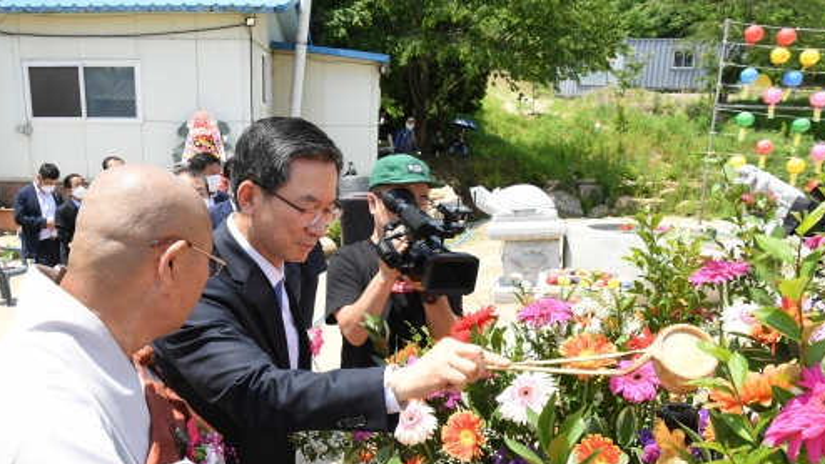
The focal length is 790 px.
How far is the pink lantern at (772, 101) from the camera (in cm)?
994.5
